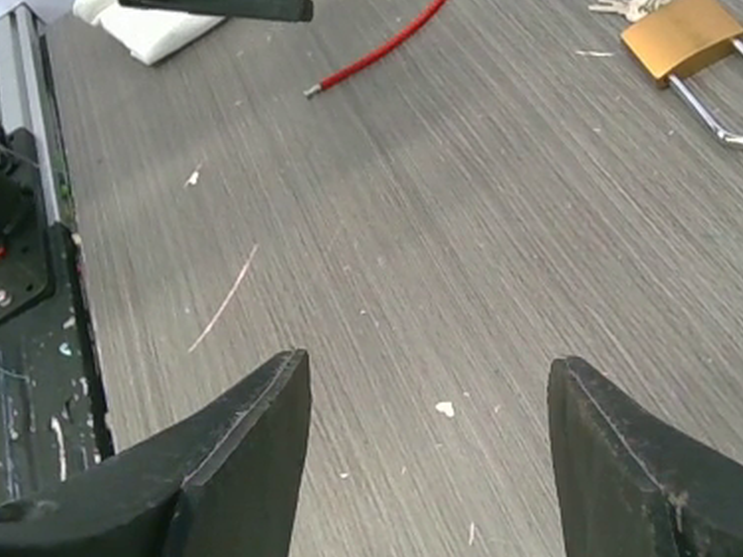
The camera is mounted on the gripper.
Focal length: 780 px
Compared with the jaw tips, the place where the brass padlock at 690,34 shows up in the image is higher.
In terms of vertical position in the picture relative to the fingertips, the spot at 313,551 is further down.
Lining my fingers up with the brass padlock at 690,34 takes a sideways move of 145 mm to the right.
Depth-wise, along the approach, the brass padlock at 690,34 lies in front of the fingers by 308 mm.
